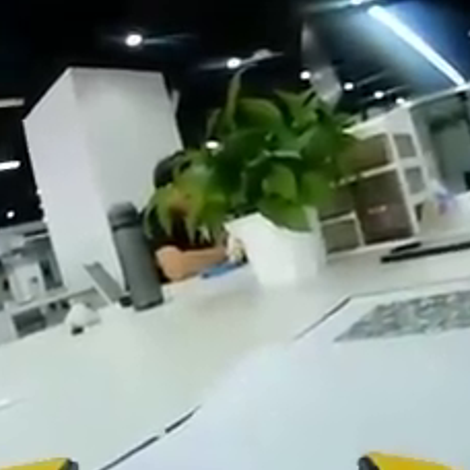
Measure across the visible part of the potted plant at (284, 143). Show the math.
Physical size ≈ 29.1 cm
Opposite edges: (234, 238), (311, 92)
Size in pixels = √((311 - 234)² + (238 - 92)²) = 165 px
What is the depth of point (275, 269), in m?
0.756
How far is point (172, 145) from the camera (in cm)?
392.1
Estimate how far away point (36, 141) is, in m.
3.923
